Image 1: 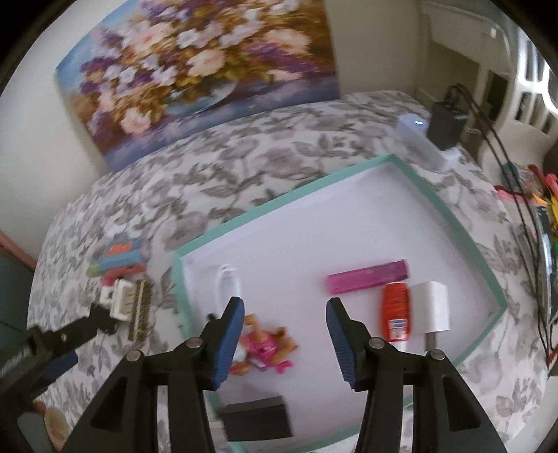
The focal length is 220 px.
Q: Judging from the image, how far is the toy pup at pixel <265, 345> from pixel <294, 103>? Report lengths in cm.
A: about 42.5 centimeters
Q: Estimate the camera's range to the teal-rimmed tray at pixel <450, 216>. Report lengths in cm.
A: about 18.0 centimeters
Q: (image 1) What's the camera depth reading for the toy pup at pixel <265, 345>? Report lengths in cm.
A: about 16.0 centimeters
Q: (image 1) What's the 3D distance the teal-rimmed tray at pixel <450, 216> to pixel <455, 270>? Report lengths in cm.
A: about 6.0 centimeters
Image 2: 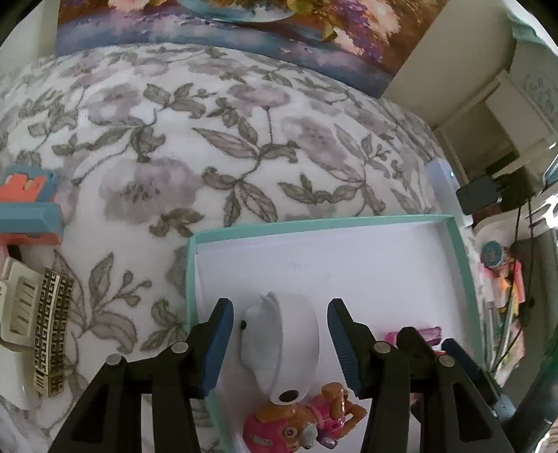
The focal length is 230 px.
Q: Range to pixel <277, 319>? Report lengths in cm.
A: about 9.7 centimeters
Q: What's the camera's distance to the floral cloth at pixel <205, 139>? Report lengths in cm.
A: about 17.5 centimeters
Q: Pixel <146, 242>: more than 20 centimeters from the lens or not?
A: no
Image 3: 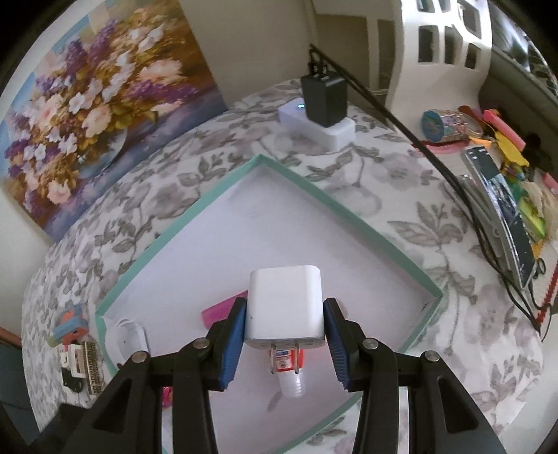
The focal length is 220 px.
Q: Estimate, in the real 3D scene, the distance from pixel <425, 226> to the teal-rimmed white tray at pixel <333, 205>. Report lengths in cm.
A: about 10.2 centimeters
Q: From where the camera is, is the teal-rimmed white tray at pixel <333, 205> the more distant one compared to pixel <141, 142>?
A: no
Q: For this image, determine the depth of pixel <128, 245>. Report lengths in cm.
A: about 25.4 centimeters
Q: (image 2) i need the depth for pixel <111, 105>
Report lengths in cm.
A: about 15.6 centimeters
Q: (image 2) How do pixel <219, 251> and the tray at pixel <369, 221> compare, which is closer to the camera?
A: pixel <219, 251>
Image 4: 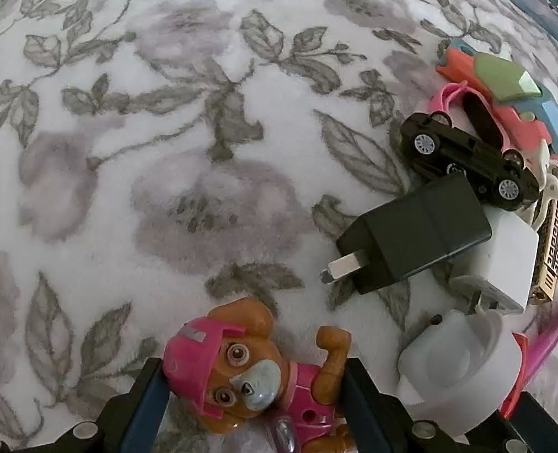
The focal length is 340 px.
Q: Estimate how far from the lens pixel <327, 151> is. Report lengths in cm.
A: about 16.0 centimeters
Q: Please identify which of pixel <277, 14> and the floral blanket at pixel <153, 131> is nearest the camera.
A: the floral blanket at pixel <153, 131>
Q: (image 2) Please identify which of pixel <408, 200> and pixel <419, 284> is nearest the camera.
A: pixel <419, 284>
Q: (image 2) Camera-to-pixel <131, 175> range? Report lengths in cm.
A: about 14.1 centimeters
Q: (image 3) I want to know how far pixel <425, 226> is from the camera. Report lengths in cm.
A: about 18.4 centimeters
